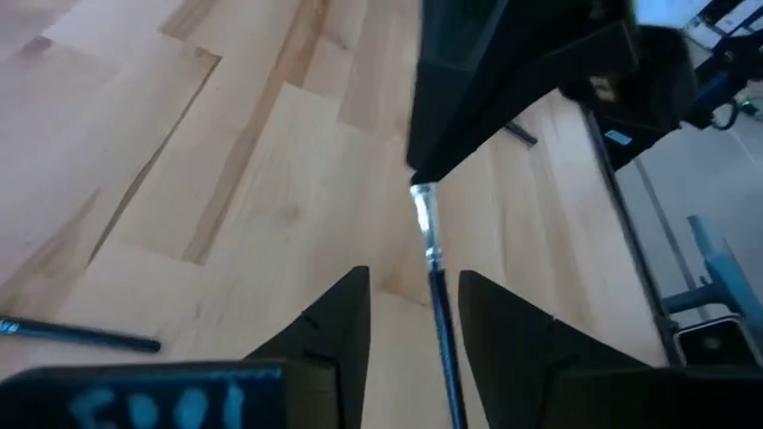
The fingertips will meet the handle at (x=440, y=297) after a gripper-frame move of 0.008 meters to the right, 0.013 meters down and 0.015 meters forward.
